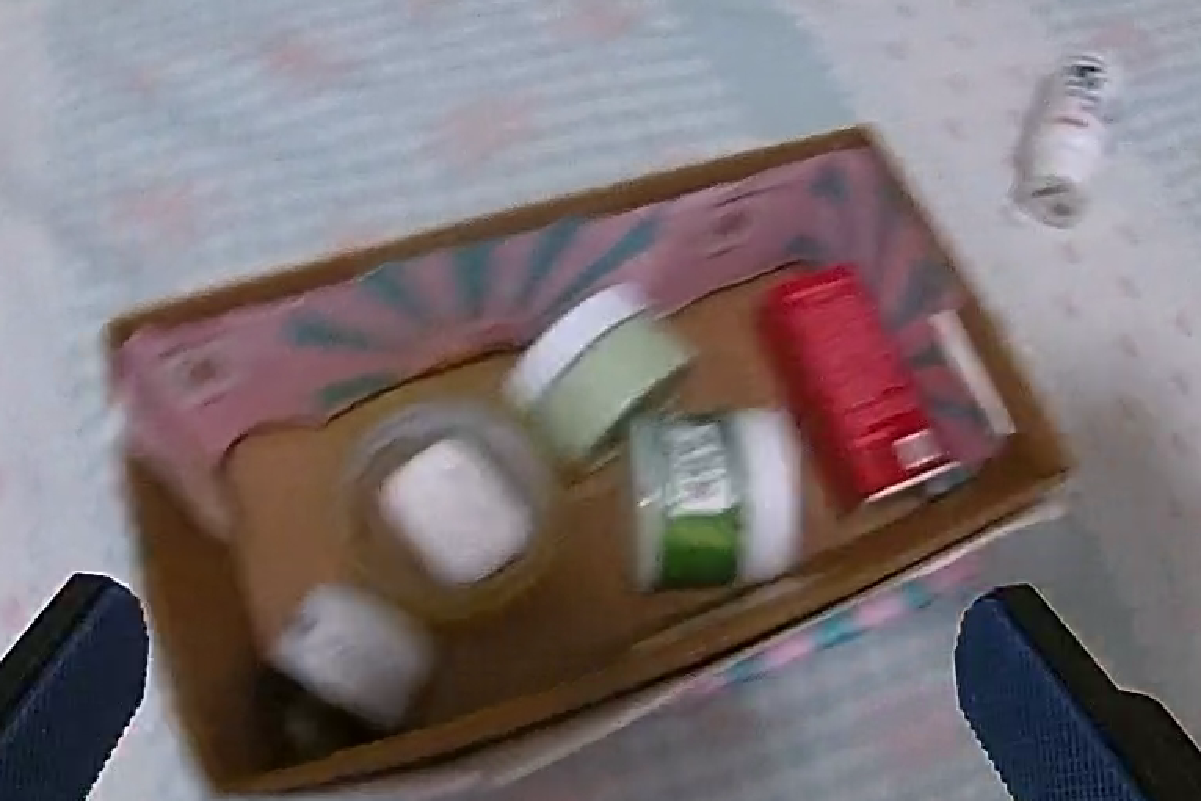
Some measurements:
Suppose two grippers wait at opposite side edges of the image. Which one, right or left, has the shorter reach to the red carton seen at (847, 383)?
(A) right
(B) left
(A) right

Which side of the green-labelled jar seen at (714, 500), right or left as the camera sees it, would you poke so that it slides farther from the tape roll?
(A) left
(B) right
(A) left

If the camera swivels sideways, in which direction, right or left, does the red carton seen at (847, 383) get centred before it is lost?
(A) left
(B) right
(B) right

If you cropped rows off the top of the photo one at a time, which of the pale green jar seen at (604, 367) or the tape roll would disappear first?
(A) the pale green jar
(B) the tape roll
(A) the pale green jar

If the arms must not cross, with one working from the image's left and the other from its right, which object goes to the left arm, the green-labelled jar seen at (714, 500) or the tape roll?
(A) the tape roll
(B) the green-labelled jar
(A) the tape roll

